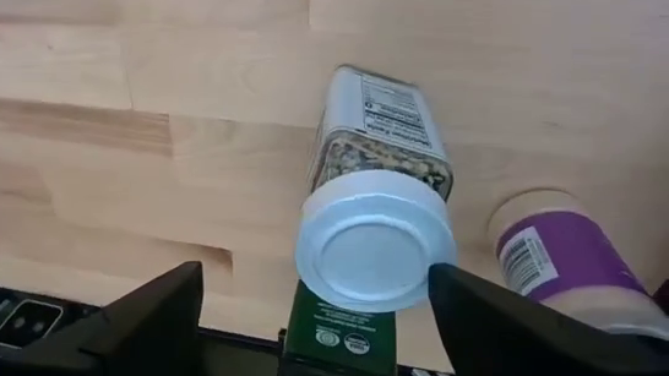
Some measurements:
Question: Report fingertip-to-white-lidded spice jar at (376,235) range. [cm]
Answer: About 1.9cm

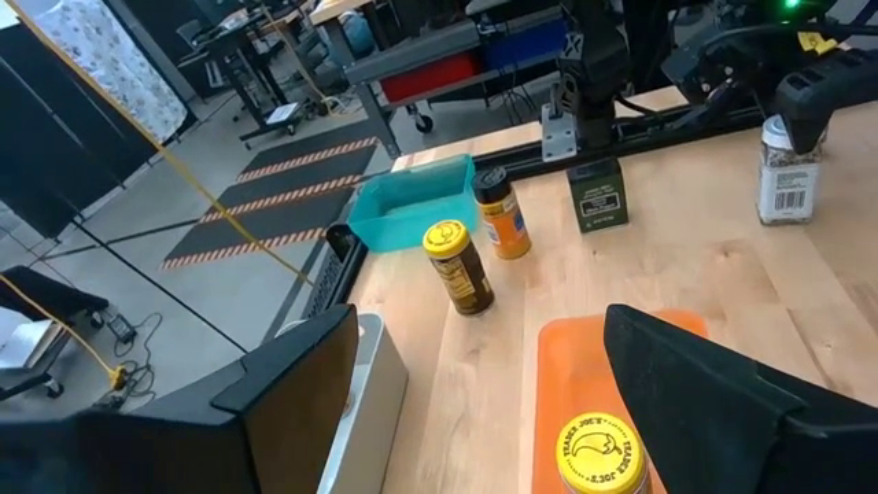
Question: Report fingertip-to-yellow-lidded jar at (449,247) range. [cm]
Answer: About 34.5cm

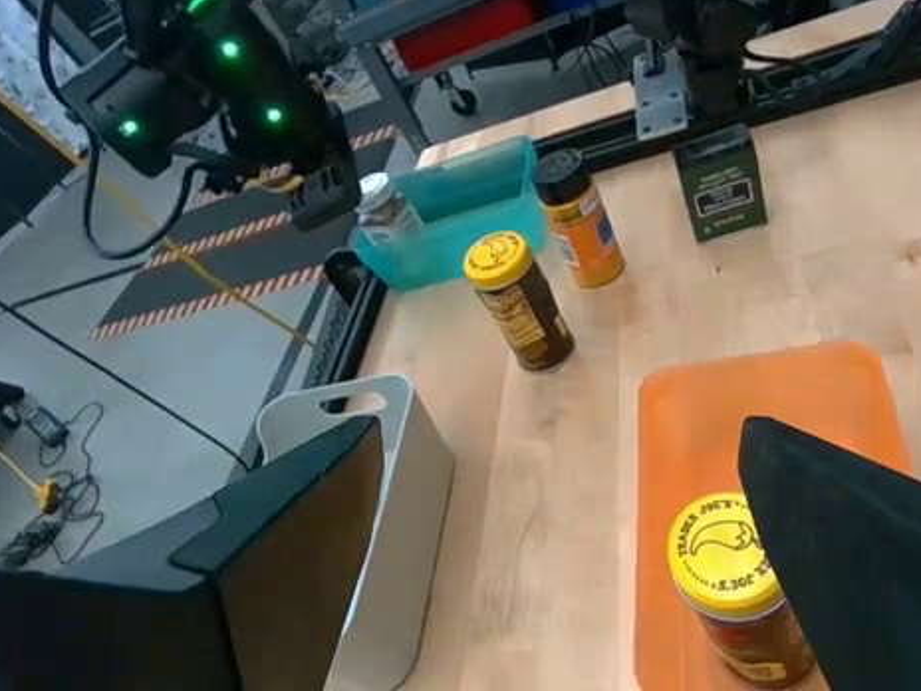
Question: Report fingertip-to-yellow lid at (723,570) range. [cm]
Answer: About 16.8cm

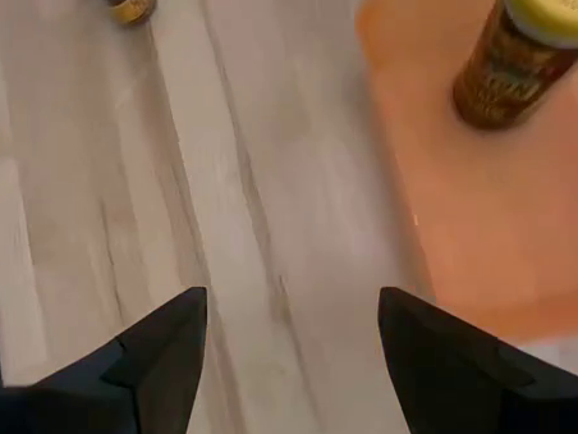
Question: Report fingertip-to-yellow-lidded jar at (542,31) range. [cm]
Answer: About 14.4cm

